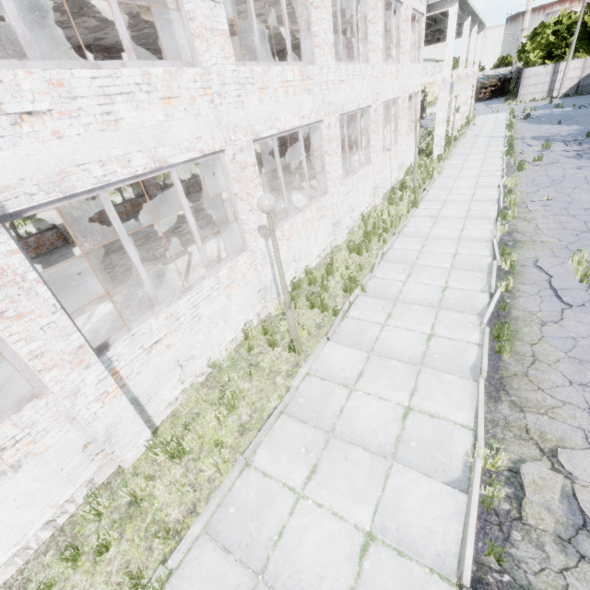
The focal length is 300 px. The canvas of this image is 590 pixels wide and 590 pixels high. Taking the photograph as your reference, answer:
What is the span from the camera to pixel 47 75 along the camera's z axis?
3432 mm

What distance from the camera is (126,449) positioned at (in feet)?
15.9

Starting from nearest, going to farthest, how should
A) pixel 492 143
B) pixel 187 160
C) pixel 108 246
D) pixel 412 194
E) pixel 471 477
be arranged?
pixel 471 477, pixel 187 160, pixel 108 246, pixel 412 194, pixel 492 143

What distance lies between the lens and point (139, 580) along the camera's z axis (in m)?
3.65

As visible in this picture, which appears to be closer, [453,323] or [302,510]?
[302,510]

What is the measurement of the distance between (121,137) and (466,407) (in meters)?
6.74

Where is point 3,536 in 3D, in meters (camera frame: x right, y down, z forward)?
(-3.75, 3.11, 3.79)

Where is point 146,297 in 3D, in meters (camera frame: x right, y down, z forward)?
(-3.72, 0.06, 7.37)

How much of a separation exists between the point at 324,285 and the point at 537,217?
8.28m

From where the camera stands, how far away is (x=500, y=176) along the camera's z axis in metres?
14.7

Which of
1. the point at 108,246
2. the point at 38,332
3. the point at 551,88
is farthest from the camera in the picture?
the point at 551,88

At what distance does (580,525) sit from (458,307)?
4315 mm

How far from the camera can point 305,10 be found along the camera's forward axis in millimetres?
7734

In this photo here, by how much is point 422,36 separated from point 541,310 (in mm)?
18280

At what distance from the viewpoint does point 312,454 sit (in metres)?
4.64

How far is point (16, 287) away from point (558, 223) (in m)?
13.6

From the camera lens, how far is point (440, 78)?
17.9m

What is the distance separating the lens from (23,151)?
11.0ft

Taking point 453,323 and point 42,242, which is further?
point 42,242

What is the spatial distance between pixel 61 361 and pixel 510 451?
6.30 meters

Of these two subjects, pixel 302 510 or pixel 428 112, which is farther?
pixel 428 112

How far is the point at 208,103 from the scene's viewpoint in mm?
5359

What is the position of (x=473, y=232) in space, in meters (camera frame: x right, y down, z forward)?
(6.07, -2.12, 10.03)
